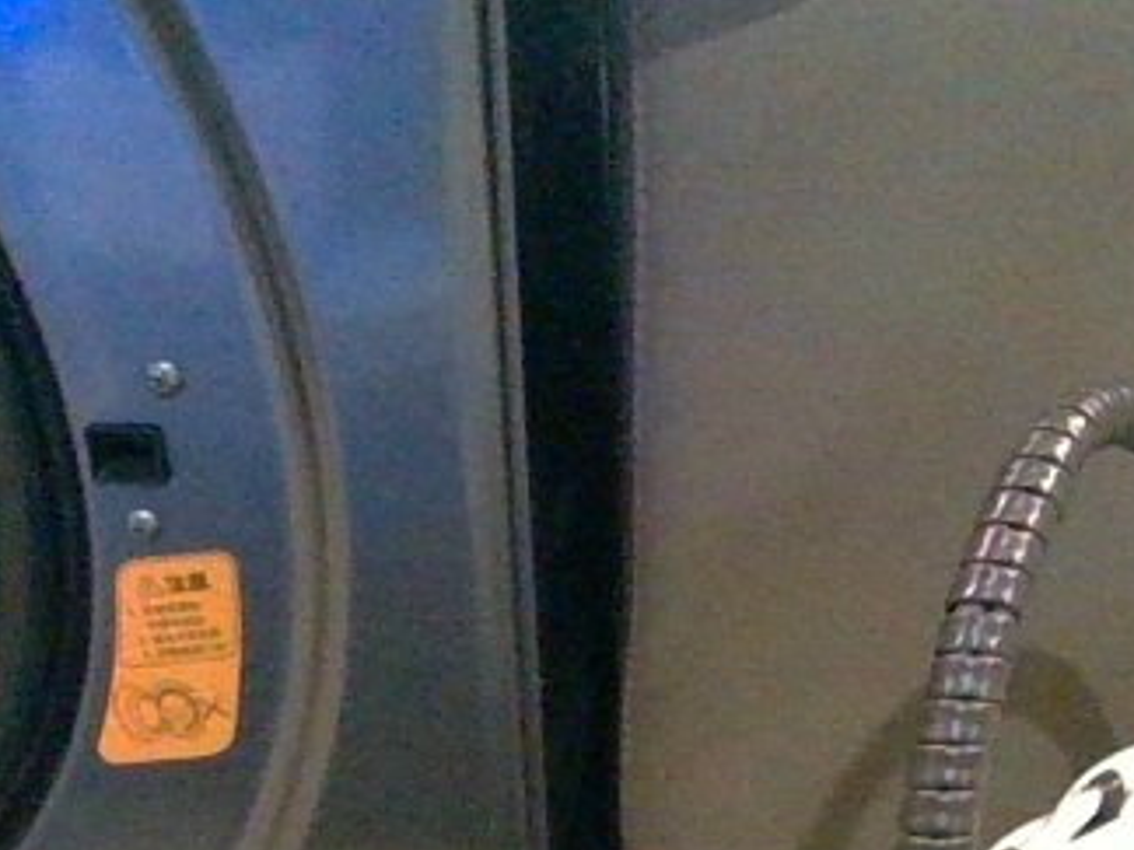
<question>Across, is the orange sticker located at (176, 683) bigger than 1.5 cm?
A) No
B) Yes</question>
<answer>B) Yes</answer>
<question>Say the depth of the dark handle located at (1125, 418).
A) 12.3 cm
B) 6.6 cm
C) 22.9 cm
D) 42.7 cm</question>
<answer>C) 22.9 cm</answer>
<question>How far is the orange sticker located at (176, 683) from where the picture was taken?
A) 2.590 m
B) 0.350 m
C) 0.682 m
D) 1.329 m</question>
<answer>B) 0.350 m</answer>
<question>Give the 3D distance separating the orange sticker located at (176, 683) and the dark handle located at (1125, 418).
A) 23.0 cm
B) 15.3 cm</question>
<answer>A) 23.0 cm</answer>
